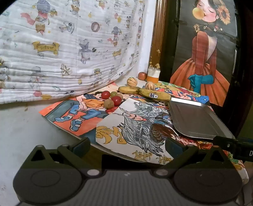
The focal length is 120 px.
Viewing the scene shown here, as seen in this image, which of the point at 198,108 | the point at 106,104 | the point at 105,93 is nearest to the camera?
the point at 106,104

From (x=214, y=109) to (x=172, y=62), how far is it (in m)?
0.61

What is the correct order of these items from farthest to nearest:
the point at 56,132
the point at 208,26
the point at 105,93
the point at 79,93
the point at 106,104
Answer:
the point at 208,26
the point at 105,93
the point at 79,93
the point at 106,104
the point at 56,132

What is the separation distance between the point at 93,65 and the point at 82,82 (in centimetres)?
6.9

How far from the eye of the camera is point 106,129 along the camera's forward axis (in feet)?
0.73

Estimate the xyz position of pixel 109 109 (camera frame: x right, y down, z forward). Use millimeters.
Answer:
(-51, -1, 321)

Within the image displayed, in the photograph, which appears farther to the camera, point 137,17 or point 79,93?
point 137,17

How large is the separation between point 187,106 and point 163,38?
600 millimetres

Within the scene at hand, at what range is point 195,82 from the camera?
904 millimetres

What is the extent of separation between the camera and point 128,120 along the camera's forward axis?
0.895 feet

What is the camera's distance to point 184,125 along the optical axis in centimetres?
29.4

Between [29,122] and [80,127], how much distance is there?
0.458ft

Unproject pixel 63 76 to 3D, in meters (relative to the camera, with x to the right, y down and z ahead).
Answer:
(-0.161, -0.085, 0.257)

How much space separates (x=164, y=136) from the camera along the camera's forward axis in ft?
0.72

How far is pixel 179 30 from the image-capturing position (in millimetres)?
788

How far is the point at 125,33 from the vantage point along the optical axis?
439mm

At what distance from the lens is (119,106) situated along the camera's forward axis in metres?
0.34

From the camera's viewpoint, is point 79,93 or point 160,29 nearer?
point 79,93

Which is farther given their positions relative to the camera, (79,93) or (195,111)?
(195,111)

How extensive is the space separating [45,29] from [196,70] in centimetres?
106.7

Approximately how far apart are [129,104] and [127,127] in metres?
0.12

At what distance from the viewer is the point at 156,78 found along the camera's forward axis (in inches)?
29.01

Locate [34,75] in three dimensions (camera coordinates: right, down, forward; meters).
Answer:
(-0.202, -0.073, 0.187)
